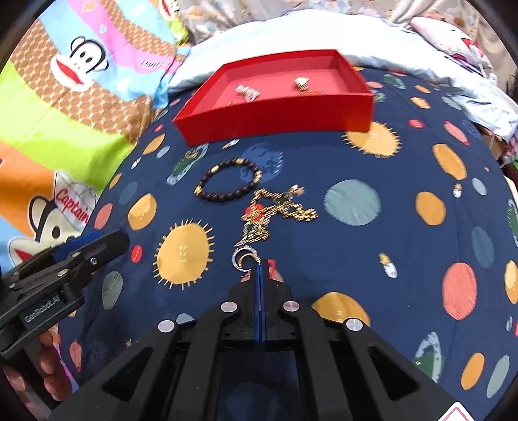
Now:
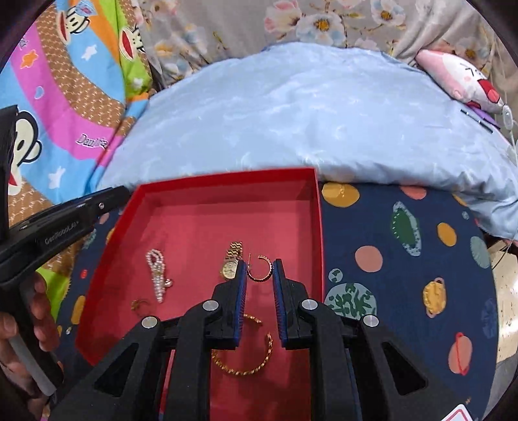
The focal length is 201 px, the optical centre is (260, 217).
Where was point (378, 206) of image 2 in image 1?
[375, 73]
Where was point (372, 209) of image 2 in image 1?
[372, 74]
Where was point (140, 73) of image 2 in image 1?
[178, 30]
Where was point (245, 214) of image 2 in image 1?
[299, 73]
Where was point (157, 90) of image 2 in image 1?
[193, 44]
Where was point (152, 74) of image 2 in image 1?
[187, 31]
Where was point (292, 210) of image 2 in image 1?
[326, 71]
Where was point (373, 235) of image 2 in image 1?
[374, 79]
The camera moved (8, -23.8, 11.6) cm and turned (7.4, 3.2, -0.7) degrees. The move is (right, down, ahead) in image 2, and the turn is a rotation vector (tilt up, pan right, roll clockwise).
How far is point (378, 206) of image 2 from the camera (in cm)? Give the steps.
In image 1: (375, 73)
Lens distortion: too large to triangulate
Depth ≈ 21.2 cm
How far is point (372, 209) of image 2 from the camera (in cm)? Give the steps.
In image 1: (372, 74)
Lens distortion: too large to triangulate
Depth ≈ 21.1 cm
